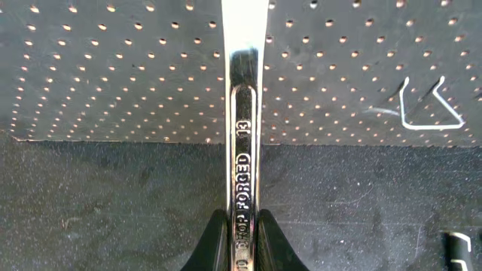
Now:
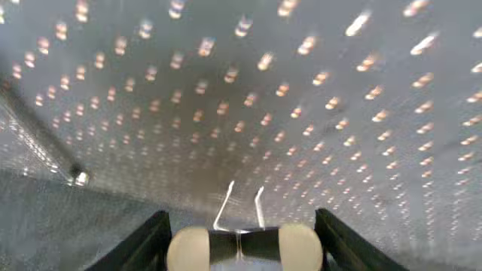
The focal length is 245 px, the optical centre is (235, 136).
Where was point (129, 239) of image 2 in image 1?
on the gripper
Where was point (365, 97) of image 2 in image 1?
out of view
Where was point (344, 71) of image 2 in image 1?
out of view
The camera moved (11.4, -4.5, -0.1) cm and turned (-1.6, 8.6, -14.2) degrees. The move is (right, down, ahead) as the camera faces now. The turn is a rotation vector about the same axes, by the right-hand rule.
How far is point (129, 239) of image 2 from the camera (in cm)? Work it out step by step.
Match in image 1: it moves with the camera, so can't triangulate
Depth ≈ 8.4 cm
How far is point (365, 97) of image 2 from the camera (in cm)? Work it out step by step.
Match in image 1: out of view, so can't triangulate
Depth ≈ 13.1 cm
